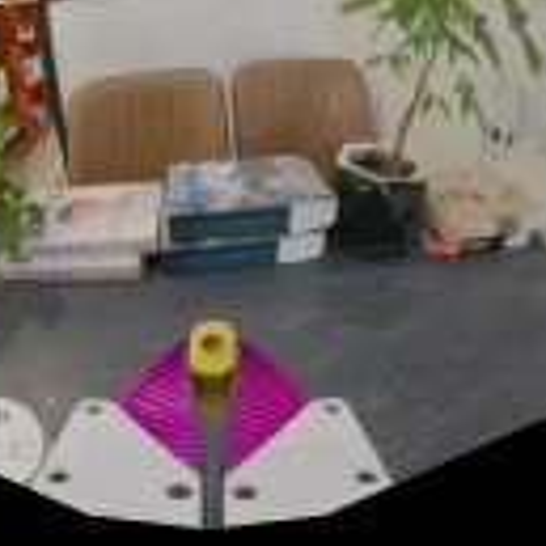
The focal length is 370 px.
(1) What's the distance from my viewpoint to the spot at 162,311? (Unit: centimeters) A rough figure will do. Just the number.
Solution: 41
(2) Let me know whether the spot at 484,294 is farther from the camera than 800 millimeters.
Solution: no
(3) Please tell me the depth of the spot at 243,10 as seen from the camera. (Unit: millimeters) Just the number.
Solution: 1135
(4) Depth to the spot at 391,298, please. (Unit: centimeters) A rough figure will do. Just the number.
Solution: 43
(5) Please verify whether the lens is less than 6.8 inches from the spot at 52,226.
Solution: no
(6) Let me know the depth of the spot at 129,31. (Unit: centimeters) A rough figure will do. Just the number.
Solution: 109
